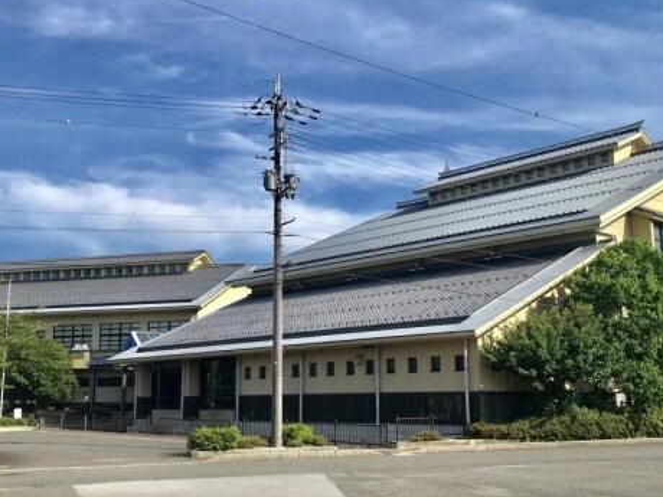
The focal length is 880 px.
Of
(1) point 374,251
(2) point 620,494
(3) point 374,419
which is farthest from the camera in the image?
(1) point 374,251

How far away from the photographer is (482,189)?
51.9 m

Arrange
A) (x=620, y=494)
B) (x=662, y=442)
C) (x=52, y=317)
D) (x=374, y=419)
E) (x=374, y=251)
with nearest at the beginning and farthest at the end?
(x=620, y=494) → (x=662, y=442) → (x=374, y=419) → (x=374, y=251) → (x=52, y=317)

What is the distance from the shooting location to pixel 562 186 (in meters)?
43.6

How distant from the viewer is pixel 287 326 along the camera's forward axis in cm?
3946

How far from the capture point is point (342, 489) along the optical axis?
15.5 meters

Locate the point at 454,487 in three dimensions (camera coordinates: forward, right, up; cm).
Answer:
(1537, 215, -418)

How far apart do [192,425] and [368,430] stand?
1339 centimetres

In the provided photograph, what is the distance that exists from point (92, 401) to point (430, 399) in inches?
1310

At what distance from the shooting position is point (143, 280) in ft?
246

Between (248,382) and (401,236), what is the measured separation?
11.2 m

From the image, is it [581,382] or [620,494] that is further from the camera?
[581,382]

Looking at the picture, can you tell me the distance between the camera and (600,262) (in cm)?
3204

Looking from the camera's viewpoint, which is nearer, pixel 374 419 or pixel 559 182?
pixel 374 419

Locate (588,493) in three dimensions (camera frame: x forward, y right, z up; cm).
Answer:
(1421, 419, -400)

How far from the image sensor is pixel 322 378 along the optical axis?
36.5 m

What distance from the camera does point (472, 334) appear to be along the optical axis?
29120 millimetres

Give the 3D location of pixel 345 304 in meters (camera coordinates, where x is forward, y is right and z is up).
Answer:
(39.75, 0.62, -2.53)

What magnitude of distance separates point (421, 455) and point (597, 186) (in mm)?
21305

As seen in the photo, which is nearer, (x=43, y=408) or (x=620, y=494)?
(x=620, y=494)

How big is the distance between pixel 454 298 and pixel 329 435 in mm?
7051

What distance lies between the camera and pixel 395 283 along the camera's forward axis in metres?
40.5

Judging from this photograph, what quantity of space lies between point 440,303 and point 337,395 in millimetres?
5653
